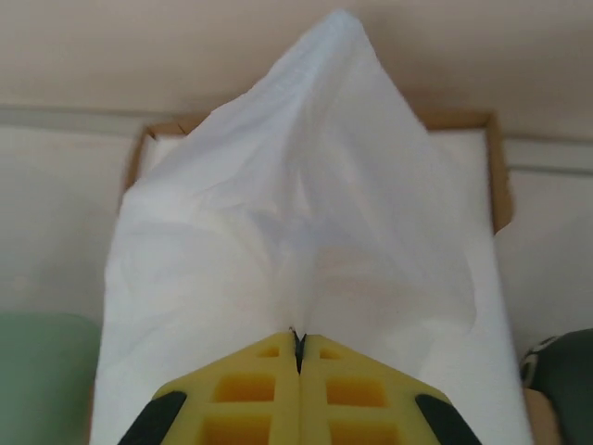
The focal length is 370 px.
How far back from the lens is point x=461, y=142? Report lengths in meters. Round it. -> 0.20 meters.
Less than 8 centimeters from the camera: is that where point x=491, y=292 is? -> No.
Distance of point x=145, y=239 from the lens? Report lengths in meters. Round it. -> 0.16 meters.
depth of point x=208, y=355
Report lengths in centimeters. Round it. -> 14 centimeters.
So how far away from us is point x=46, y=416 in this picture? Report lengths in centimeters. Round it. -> 17 centimeters.
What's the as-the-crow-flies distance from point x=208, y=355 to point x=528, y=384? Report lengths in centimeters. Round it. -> 16 centimeters.
